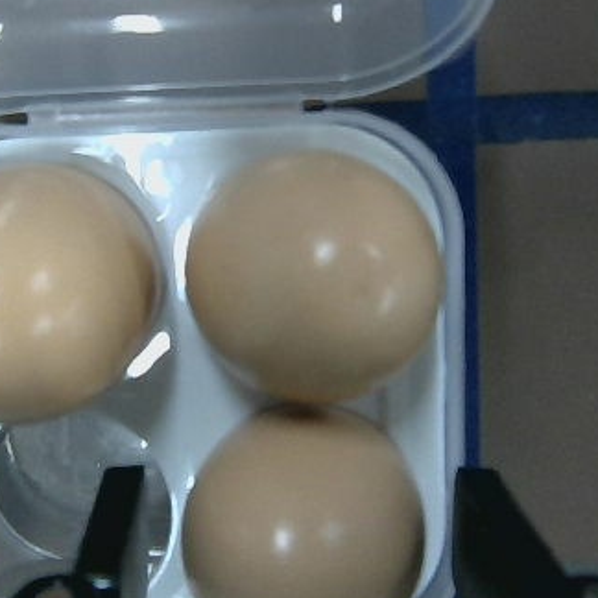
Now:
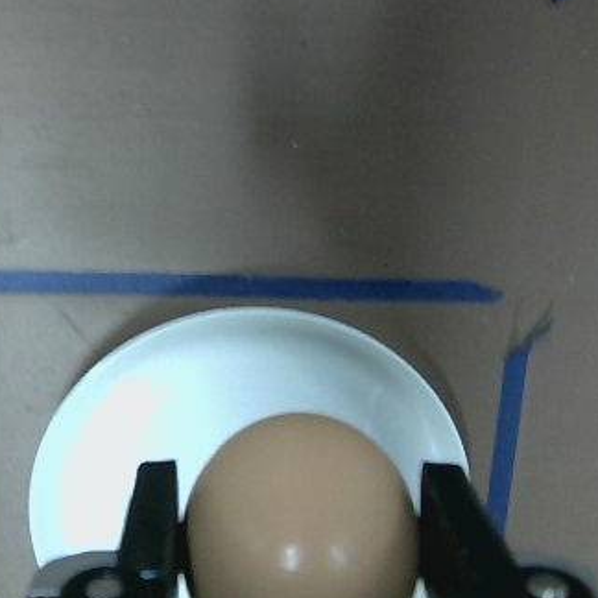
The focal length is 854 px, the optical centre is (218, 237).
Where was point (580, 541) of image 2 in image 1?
out of view
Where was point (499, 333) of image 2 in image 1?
out of view
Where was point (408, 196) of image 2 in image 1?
out of view
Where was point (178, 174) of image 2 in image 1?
out of view
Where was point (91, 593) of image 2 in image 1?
on the gripper
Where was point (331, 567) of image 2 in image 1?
moved
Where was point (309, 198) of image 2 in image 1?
out of view
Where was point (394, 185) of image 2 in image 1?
out of view
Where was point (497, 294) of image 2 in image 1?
out of view
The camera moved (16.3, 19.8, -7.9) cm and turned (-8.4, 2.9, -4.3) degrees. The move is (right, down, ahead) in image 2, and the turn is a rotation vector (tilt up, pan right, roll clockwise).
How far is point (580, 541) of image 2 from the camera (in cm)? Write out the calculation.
Same point in image 1: out of view, so can't triangulate
Estimated depth ≈ 35.1 cm
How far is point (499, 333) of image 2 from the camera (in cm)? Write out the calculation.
Same point in image 1: out of view, so can't triangulate
Estimated depth ≈ 32.9 cm
